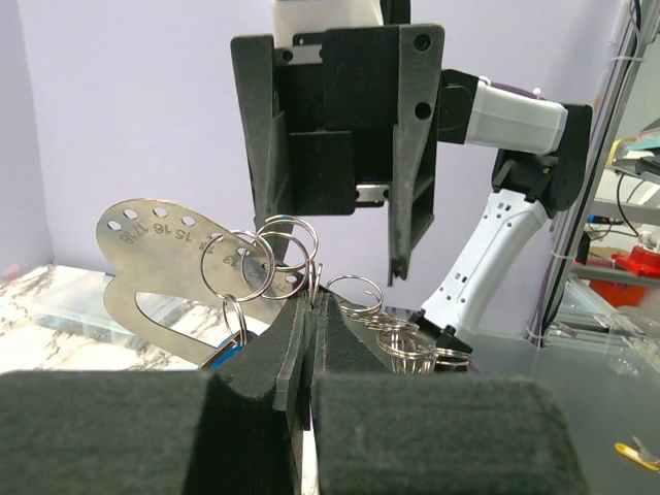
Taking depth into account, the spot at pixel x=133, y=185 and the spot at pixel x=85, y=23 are 295 millimeters apart.
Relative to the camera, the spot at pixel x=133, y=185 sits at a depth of 813 millimeters.
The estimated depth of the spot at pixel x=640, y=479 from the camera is 505 millimeters.
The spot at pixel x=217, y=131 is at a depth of 761 millimeters.
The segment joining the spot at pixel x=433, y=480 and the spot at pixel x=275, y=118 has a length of 190 millimeters.
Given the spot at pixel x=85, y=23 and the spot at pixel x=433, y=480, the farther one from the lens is the spot at pixel x=85, y=23.
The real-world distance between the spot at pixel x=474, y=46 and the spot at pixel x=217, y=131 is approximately 476 millimeters.
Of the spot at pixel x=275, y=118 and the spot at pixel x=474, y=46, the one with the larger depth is the spot at pixel x=474, y=46.
